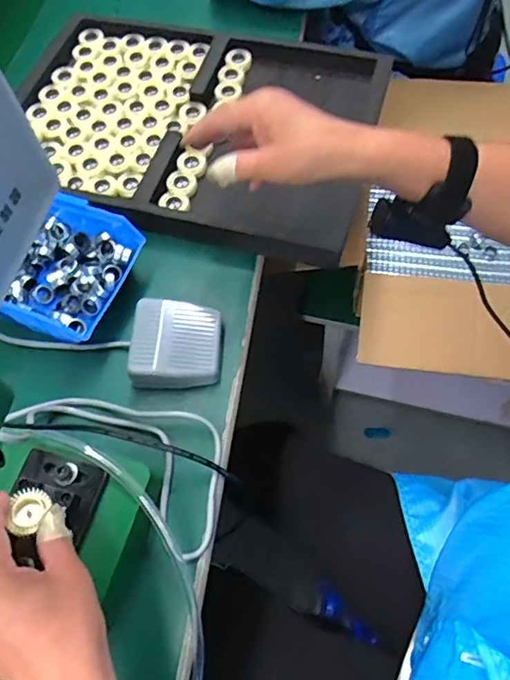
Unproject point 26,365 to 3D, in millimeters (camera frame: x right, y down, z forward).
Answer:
(-225, 25, 509)

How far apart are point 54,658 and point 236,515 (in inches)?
18.01

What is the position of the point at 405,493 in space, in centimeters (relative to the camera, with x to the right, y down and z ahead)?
(18.1, 18.4, 62.1)

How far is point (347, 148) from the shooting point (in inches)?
14.79

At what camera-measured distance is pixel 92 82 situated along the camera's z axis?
0.656 m

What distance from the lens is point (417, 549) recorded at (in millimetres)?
546

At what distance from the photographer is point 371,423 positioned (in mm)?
1299

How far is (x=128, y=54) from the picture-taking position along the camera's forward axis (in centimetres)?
67.5

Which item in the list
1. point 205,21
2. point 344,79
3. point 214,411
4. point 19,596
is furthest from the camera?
point 205,21

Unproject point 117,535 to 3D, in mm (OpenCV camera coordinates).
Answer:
(-105, 149, 393)

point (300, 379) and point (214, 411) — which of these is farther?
point (300, 379)

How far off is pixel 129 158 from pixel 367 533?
51.7 centimetres

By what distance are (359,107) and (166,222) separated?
308mm

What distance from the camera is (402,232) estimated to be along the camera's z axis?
0.462 meters

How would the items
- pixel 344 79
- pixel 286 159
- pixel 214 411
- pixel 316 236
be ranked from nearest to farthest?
1. pixel 286 159
2. pixel 214 411
3. pixel 316 236
4. pixel 344 79

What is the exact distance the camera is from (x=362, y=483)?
0.642m

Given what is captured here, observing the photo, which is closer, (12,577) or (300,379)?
(12,577)

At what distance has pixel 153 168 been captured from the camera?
22.20 inches

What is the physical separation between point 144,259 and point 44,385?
16.2 cm

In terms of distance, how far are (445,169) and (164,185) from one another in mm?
305

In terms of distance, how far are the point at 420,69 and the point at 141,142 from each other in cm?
56.1

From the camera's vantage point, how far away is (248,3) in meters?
0.742

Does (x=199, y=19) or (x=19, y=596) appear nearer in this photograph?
(x=19, y=596)
